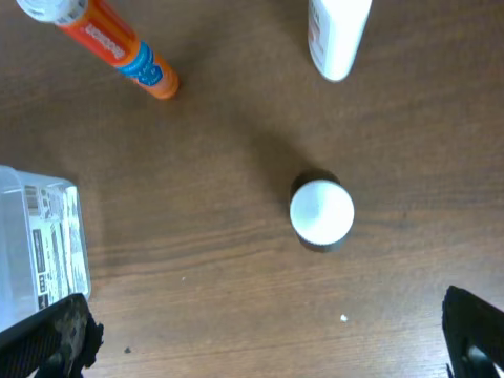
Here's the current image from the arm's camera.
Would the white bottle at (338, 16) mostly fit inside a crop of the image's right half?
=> yes
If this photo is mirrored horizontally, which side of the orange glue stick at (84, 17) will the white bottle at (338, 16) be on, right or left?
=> left
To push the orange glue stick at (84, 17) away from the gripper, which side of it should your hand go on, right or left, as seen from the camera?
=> right
